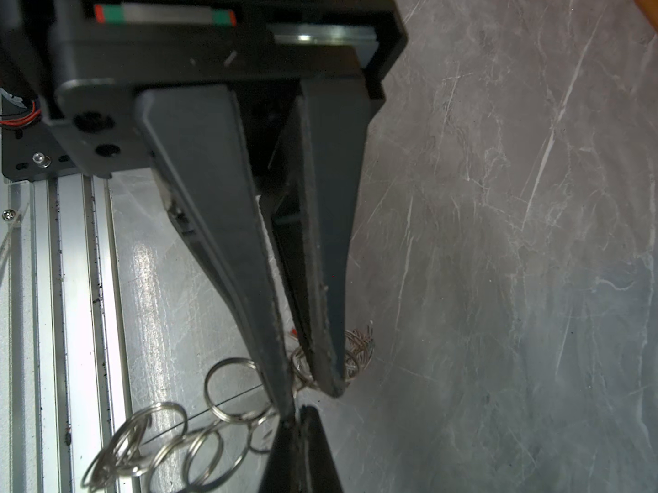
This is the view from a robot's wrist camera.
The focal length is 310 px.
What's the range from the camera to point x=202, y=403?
23.1 cm
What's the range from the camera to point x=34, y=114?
25.4 cm
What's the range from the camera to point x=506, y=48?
40.3 cm
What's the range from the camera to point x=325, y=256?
8.2 cm
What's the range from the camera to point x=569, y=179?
36.0 cm
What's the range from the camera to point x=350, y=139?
8.1 cm
